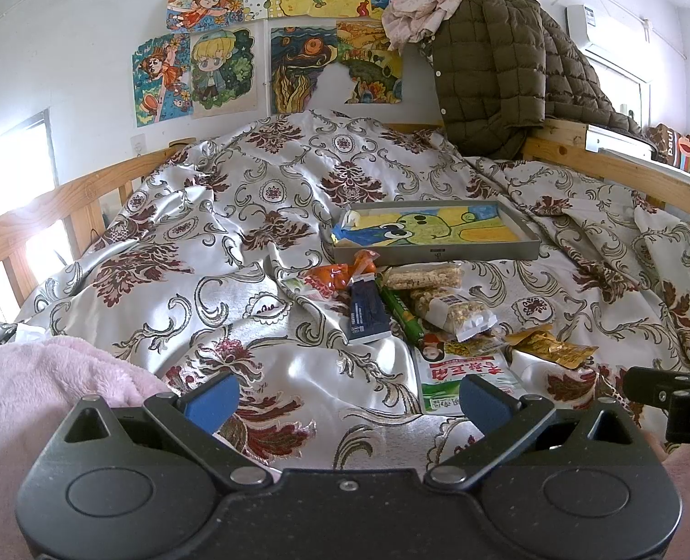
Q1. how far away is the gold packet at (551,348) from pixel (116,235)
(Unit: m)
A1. about 0.696 meters

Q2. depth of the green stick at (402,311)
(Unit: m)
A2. about 0.404 meters

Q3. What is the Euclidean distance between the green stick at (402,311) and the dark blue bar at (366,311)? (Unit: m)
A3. about 0.045 meters

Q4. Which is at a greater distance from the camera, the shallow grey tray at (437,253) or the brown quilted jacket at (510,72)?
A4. the brown quilted jacket

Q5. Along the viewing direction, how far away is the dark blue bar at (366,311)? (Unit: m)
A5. about 0.398 meters

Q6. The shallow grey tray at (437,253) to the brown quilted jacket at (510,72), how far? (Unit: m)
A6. about 0.707 meters

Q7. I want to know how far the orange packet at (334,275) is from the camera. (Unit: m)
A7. about 0.462 meters

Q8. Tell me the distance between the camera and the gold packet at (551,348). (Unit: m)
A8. about 0.306 meters

